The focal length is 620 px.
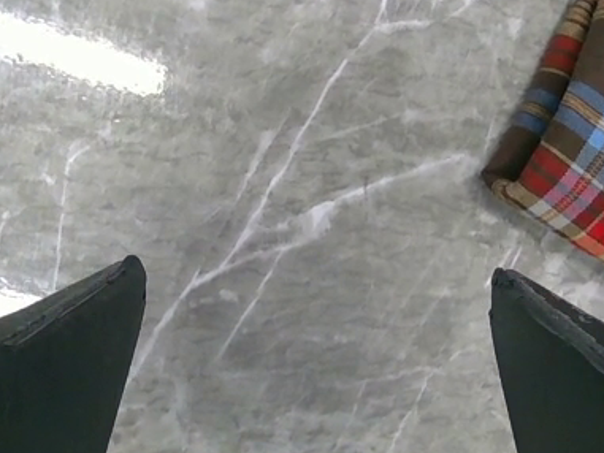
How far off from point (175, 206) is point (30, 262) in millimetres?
63

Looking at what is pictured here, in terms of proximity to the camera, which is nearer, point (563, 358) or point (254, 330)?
point (563, 358)

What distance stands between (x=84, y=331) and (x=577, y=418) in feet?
0.29

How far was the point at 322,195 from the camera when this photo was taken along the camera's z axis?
0.29 m

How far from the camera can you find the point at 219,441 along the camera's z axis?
0.30 m

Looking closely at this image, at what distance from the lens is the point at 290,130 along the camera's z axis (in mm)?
286

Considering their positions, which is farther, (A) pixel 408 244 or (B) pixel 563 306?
(A) pixel 408 244

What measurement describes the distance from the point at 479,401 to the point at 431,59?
0.18 m

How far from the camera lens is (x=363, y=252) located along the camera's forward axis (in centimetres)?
30.3

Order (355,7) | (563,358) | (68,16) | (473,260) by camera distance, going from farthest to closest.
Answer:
(473,260)
(355,7)
(68,16)
(563,358)

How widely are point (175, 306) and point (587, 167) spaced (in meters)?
0.20

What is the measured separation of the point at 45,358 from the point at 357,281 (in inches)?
8.36

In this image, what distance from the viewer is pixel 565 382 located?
0.10 meters

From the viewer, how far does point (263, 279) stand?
11.51 inches

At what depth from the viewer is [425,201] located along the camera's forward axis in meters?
0.31

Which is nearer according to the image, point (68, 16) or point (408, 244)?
point (68, 16)

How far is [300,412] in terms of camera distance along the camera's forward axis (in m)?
0.31

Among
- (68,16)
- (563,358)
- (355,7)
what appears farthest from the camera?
(355,7)

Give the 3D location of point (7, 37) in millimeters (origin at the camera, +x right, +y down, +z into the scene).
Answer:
(-118, -76, 252)

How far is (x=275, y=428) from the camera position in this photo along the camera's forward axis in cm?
30.3

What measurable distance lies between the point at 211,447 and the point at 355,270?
0.11 m

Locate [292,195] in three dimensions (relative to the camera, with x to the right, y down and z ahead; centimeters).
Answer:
(-0.4, -1.5, 29.1)

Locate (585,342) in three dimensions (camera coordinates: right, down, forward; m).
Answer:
(0.044, 0.018, 0.095)
